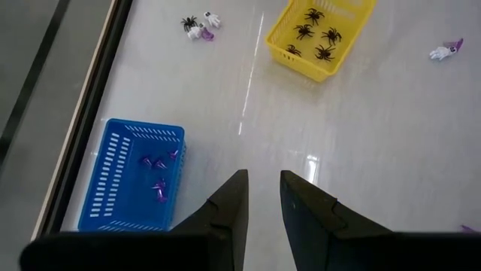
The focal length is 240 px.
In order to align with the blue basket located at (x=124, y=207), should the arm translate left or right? I'd say left.
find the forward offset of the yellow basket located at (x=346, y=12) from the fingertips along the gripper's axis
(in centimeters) Still 34.9cm.
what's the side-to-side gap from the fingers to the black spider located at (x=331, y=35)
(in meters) 0.138m right or so.
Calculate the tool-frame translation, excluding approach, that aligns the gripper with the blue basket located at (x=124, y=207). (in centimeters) It's 18.6cm left and 16.4cm down.
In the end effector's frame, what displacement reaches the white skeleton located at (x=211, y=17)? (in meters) Shift 0.066m left, 0.108m up and 0.371m forward.
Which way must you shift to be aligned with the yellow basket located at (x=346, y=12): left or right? That's right.
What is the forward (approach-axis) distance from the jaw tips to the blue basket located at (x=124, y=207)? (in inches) 8.1in along the approach axis.
